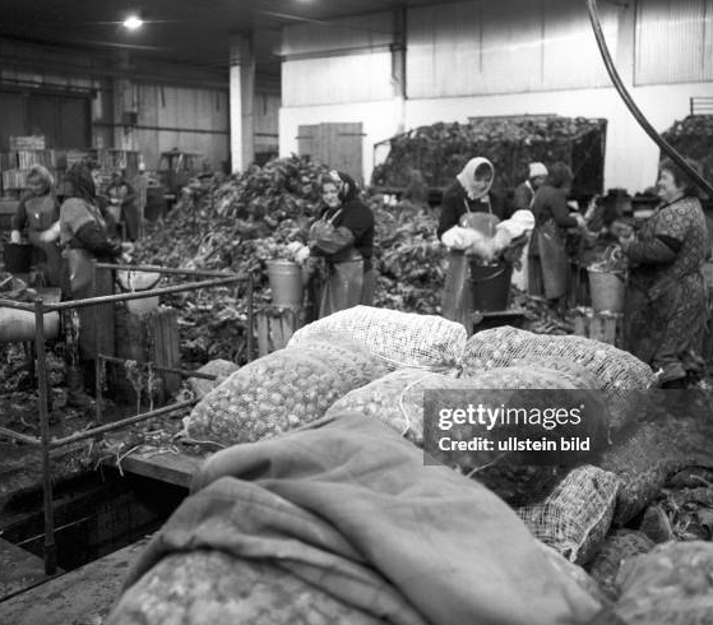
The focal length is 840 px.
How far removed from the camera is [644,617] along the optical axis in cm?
148

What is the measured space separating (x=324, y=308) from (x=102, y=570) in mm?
3629

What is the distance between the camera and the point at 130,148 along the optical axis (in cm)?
2175

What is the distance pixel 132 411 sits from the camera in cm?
552

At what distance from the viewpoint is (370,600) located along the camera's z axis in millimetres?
1454

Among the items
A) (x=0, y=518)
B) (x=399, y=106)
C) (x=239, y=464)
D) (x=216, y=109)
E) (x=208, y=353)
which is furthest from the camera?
(x=216, y=109)

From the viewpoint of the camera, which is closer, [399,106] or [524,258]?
[524,258]

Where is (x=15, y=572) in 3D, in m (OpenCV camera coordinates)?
(-1.47, 1.12, 3.63)

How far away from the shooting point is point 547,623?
141 cm

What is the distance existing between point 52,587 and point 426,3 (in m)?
14.4

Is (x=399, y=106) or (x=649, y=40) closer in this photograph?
(x=649, y=40)

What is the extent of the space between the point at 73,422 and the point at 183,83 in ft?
63.6

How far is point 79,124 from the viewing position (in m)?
20.9

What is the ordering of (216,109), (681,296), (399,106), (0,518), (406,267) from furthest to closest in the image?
(216,109) > (399,106) > (406,267) > (681,296) > (0,518)

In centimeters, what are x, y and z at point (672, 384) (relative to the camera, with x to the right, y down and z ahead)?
(221, 50, 587)

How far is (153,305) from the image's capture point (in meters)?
5.75

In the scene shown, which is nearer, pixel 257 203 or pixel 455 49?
pixel 257 203

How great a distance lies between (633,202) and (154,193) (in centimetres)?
1077

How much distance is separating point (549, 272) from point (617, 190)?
363 centimetres

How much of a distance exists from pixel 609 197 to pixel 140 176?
34.7 feet

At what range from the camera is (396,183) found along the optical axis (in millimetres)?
13904

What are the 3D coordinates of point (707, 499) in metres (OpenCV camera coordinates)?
(1.50, 0.80, 3.60)

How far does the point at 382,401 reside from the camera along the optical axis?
2.59 m
